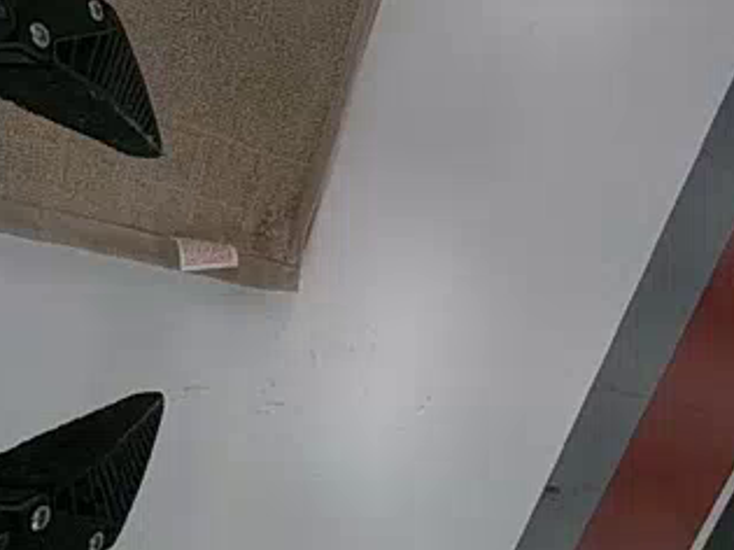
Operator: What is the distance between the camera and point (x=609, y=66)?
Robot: ~34.0 cm
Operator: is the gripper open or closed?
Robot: open
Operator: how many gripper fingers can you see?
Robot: two
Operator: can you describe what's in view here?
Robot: a brown cloth with a hemmed edge and a small pale tag lies on a white surface with a few dark scuff marks. two black gripper fingers come in from the left, one of them over the cloth. past the surface's edge on the right there are grey and red strips.
